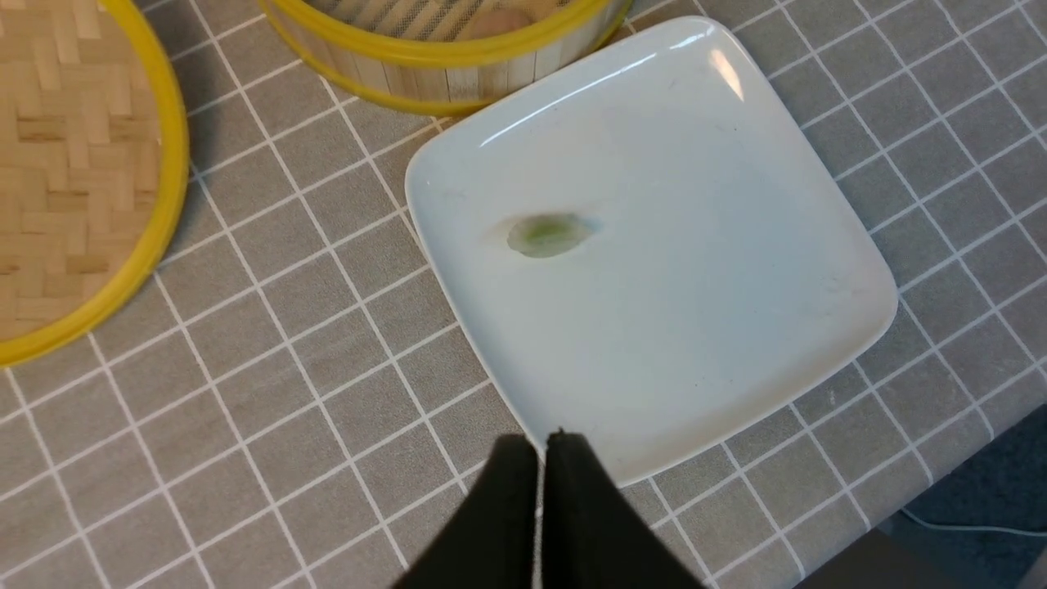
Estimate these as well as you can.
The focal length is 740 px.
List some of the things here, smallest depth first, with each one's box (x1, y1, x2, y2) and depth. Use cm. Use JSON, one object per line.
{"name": "bamboo steamer basket", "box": [258, 0, 631, 115], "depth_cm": 39.9}
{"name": "woven bamboo steamer lid", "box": [0, 0, 188, 366], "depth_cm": 42.7}
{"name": "green dumpling", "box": [507, 214, 591, 258], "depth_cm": 43.9}
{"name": "white square plate", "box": [406, 17, 897, 484], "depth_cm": 44.8}

